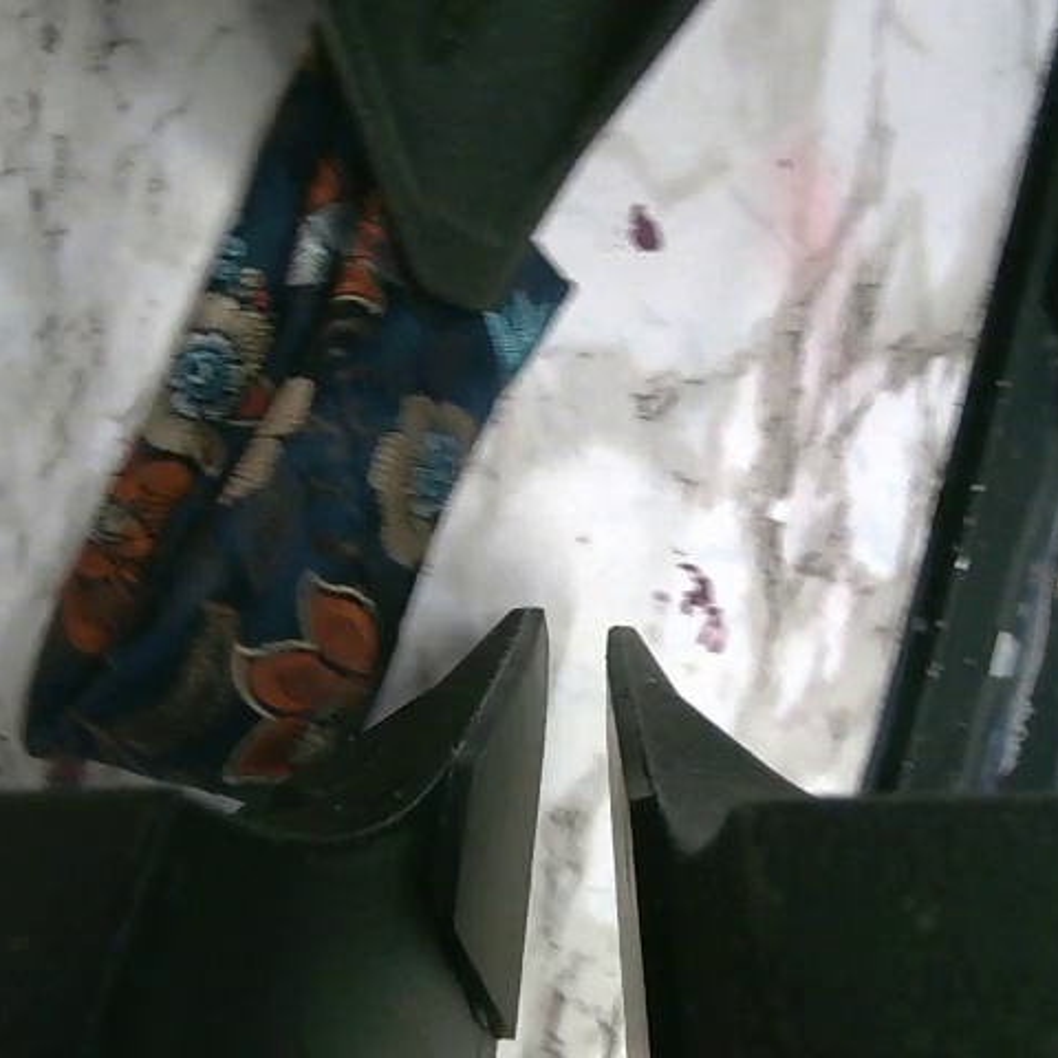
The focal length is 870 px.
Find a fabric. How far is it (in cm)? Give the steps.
Pixel: (228, 618)
Opposite edges: (156, 396), (436, 522)
Apparent size = √((436 - 156)² + (522 - 396)²) = 307 px
Actual size ≈ 4.3 cm
Distance from the camera = focal length · actual size / apparent size = 870 · 4.3 / 307 = 12.2 cm
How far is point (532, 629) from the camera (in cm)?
13.7
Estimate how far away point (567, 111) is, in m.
0.114
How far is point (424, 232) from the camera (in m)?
0.119
